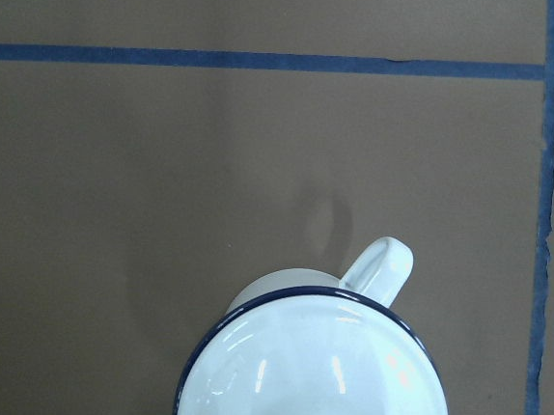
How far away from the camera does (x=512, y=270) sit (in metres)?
0.28

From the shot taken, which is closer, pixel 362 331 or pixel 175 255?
pixel 362 331

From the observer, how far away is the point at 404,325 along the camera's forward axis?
178 mm

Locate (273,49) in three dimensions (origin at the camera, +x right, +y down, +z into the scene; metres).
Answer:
(-0.002, -0.096, 0.274)

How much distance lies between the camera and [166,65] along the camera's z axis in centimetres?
27.4

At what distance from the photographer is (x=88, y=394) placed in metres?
0.28

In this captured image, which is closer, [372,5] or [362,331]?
[362,331]

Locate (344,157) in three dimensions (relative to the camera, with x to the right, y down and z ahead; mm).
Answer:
(41, -30, 276)

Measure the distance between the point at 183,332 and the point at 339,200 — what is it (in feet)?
0.41

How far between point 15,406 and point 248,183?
202mm

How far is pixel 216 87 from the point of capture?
274mm

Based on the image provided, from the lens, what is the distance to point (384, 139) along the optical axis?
10.84 inches

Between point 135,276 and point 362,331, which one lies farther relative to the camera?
point 135,276

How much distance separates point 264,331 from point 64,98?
0.20 meters

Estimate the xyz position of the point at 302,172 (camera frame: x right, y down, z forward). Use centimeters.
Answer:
(1.6, -2.2, 27.6)

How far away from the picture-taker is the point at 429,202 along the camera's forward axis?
0.28 m

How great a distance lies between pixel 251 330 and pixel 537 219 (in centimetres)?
20.5

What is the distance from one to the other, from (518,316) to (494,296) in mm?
20

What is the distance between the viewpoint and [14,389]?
0.907 feet

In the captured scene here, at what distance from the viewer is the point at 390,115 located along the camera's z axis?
0.28m

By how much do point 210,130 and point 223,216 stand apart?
0.174 feet
